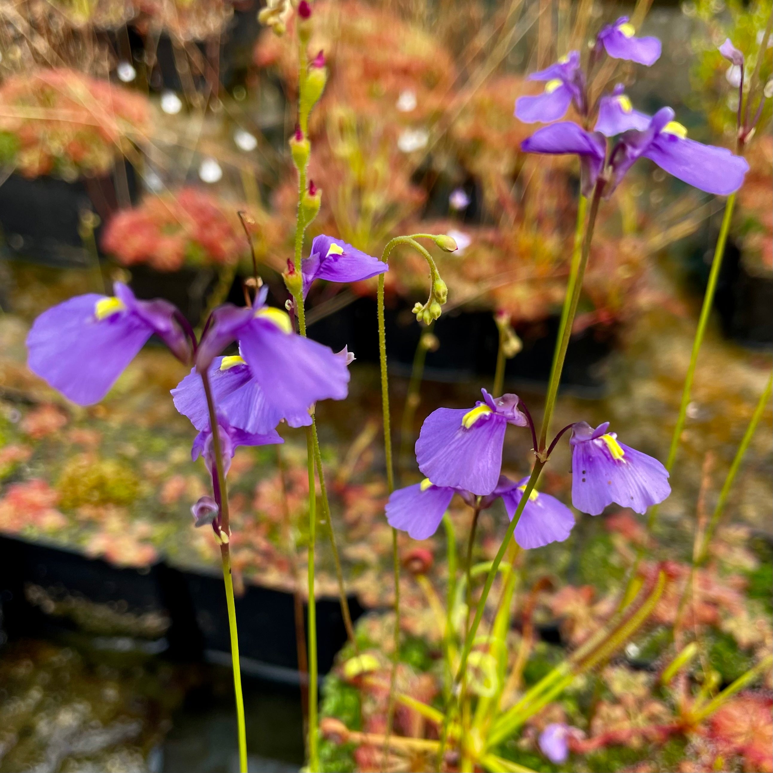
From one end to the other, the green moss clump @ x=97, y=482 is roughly 1.8 centimetres.
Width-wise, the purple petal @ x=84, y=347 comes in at 1.2 centimetres.
